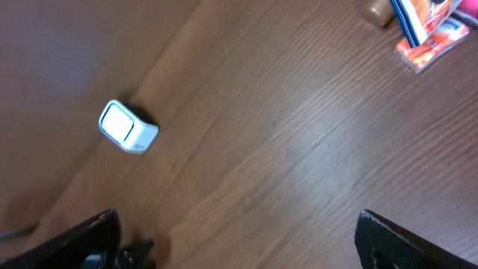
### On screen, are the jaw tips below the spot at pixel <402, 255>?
no

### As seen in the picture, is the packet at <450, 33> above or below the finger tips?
above

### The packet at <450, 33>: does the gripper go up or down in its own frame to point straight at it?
up

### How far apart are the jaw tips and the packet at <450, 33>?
43.0 centimetres

